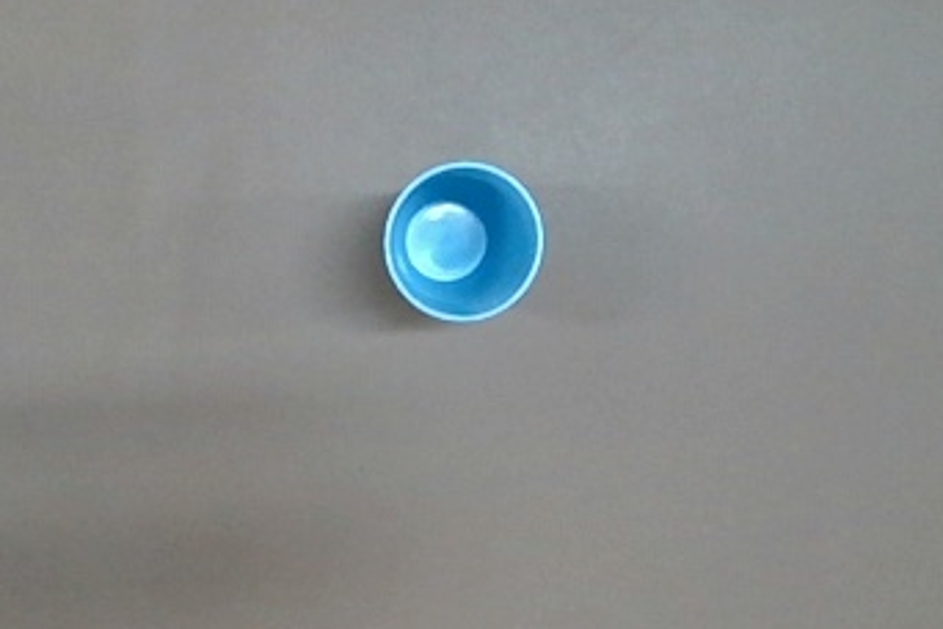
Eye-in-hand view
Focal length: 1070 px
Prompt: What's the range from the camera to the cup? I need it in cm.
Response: 62.5 cm.

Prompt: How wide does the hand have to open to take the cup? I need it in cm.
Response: 8.8 cm.

